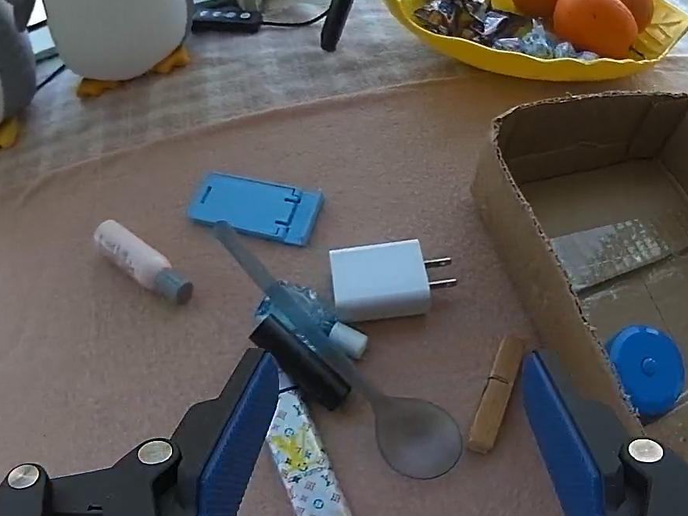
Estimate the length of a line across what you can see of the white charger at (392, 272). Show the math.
Physical size ≈ 3.7 cm
Edges: (389, 242), (397, 316)
Size in the image = √((397 − 389)² + (316 − 242)²) = 74 px
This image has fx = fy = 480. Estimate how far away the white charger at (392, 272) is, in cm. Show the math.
Distance = focal length × physical size / size in the image = 480 × 3.7 / 74 = 24.0 cm
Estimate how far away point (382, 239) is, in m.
0.27
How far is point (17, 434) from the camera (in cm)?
18.1
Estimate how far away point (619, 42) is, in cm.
33.7
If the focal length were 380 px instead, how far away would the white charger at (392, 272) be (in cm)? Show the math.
Distance = focal length × physical size / size in the image = 380 × 3.7 / 74 = 19.0 cm
